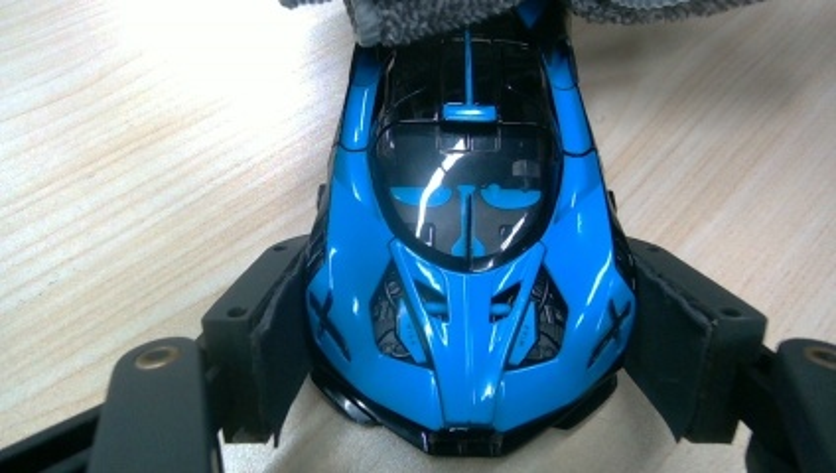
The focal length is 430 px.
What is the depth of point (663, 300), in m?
0.07
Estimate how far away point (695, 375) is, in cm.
6.3
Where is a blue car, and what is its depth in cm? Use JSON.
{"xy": [472, 280], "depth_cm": 7.5}
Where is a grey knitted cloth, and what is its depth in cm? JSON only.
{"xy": [391, 22], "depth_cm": 8.8}
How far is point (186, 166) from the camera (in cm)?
13.1
